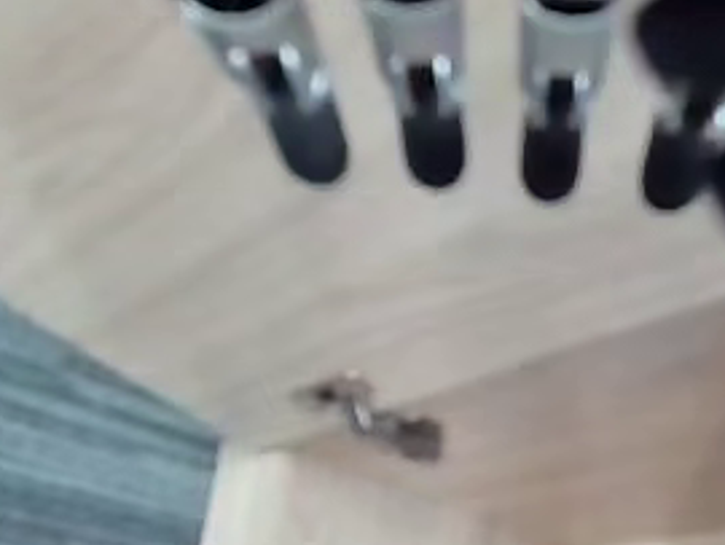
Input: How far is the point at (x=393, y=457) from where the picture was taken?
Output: 0.565 m
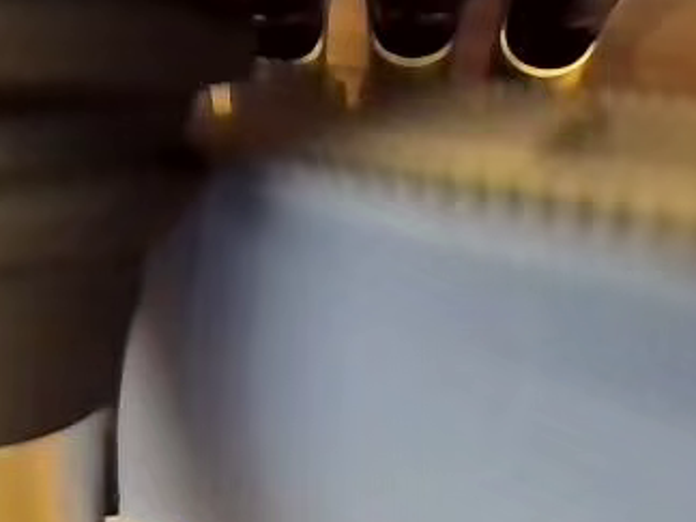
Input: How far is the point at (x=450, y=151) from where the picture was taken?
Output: 0.075 m
